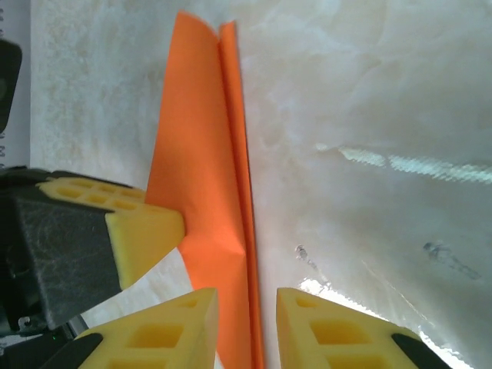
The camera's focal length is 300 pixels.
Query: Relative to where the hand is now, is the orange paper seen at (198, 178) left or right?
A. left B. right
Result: A
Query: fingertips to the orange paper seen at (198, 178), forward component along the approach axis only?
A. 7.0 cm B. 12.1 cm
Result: A
